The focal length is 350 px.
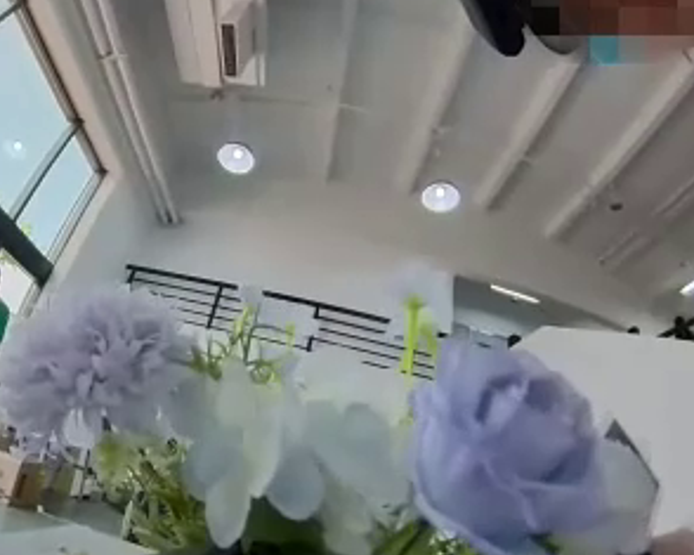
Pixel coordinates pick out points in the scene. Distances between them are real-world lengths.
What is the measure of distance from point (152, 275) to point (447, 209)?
16.302 ft

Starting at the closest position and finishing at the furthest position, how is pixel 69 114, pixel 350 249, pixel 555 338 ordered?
pixel 69 114 < pixel 555 338 < pixel 350 249

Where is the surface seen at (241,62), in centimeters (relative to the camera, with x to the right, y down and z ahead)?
(-106.7, -255.0, 392.5)

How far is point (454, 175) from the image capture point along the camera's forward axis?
7.297 metres

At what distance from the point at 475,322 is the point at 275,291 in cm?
443.1

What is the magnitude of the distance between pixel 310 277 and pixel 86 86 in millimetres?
4390

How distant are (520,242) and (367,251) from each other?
3437 mm

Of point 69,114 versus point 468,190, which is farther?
point 468,190

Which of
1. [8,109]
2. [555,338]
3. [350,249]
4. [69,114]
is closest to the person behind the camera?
[8,109]

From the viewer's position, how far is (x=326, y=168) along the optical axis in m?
6.984

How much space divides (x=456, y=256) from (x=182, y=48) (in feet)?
18.511

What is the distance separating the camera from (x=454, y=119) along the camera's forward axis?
20.637ft

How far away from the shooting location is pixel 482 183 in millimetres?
7365

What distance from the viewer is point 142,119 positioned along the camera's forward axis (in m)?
4.567

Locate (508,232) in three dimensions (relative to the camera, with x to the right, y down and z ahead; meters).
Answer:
(3.384, -1.004, 7.760)

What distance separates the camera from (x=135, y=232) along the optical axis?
571.2 centimetres

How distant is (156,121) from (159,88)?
563 millimetres

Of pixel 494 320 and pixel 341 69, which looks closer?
pixel 341 69

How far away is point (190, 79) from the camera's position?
14.765 ft

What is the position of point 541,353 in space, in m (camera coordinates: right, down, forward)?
(2.992, 1.012, 5.341)

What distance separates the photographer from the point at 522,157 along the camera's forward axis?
6.515 m

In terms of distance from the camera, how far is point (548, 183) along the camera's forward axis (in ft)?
23.208

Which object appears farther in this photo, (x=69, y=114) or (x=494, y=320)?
(x=494, y=320)
